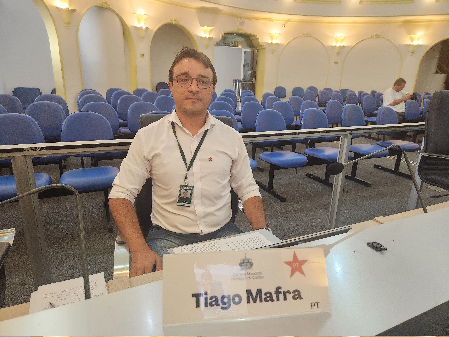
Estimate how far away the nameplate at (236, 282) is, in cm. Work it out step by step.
Edge pixels: (163, 289), (326, 275)
True size ≈ 31.1 cm
Apparent size = √((326 - 163)² + (289 - 275)²) = 164 px
Focal length ≈ 300 px
Distance = focal length · true size / apparent size = 300 · 31.1 / 164 = 56.9 cm
